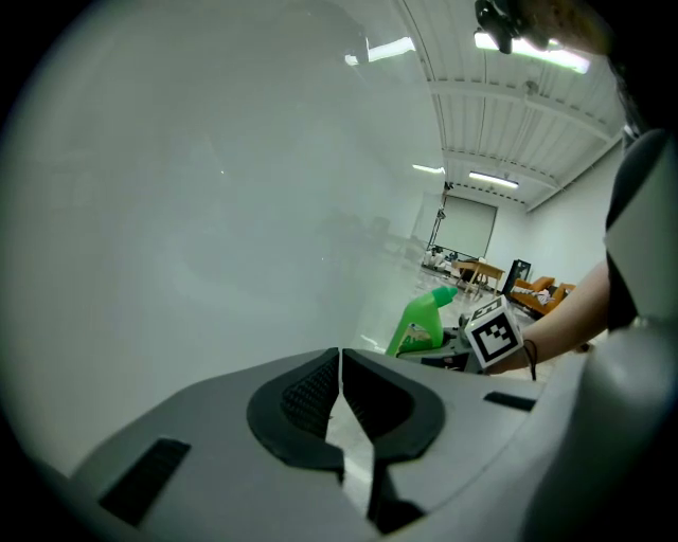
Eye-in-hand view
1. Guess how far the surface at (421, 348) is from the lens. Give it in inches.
9.7 inches
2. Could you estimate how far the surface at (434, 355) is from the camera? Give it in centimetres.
20.6 centimetres
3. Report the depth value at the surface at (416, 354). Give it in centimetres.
22.8 centimetres
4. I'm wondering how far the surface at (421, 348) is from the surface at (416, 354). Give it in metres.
0.025 metres
